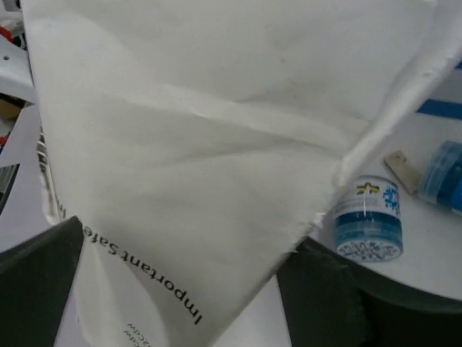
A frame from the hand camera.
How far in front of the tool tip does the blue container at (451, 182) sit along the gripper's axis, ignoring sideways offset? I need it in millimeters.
131
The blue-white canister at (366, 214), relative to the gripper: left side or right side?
right
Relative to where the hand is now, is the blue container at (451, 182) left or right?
right
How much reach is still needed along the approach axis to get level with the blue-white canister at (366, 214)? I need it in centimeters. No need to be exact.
12
